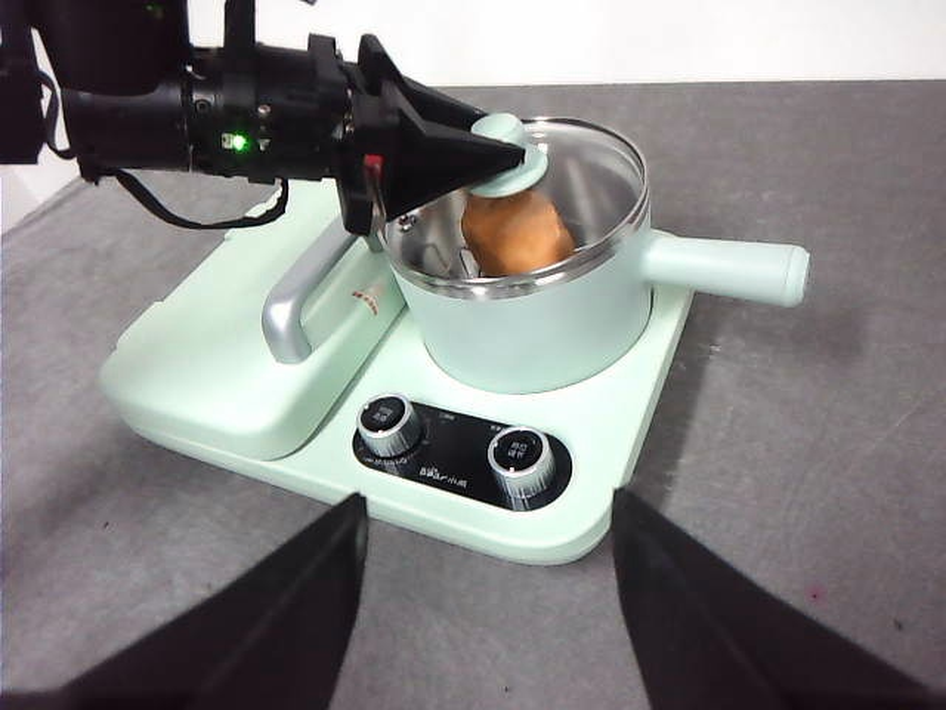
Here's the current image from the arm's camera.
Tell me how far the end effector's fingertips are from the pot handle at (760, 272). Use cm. 26.6 cm
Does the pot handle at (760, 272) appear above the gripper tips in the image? yes
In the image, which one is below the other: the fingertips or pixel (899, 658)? pixel (899, 658)
